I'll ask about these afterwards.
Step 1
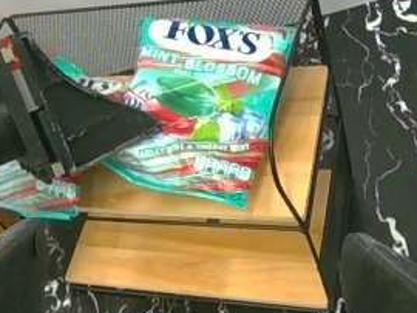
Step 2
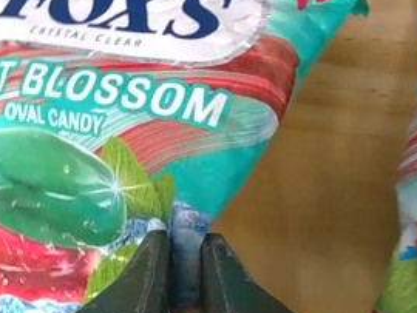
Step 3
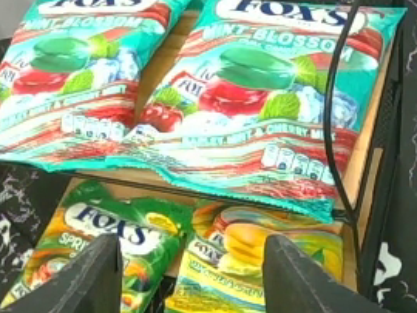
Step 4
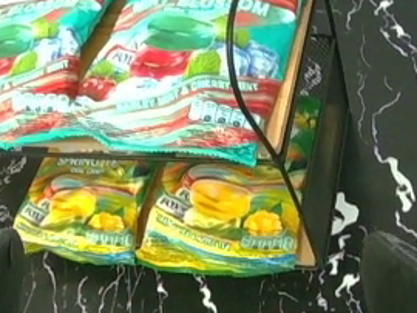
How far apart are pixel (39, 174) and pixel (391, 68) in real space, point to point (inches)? 13.4 inches
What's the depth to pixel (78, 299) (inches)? 20.8 inches
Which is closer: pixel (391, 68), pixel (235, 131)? pixel (235, 131)
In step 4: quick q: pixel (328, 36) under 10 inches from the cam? no
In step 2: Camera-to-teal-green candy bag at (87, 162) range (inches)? 6.2 inches
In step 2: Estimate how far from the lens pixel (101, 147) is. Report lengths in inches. 6.2 inches
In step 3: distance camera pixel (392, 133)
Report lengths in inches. 19.0 inches
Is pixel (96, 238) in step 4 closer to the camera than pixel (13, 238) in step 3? yes
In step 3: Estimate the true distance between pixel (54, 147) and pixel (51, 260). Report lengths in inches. 6.7 inches
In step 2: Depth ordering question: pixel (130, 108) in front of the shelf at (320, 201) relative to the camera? yes
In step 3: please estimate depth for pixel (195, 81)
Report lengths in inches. 14.2 inches
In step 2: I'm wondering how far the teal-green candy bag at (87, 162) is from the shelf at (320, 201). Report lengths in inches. 2.9 inches
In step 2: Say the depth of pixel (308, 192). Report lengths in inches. 7.4 inches
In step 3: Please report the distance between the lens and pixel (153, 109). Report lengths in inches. 14.0 inches
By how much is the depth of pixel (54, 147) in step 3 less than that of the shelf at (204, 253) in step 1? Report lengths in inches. 10.2 inches
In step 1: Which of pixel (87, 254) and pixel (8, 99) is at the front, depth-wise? pixel (8, 99)
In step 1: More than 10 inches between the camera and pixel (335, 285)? yes
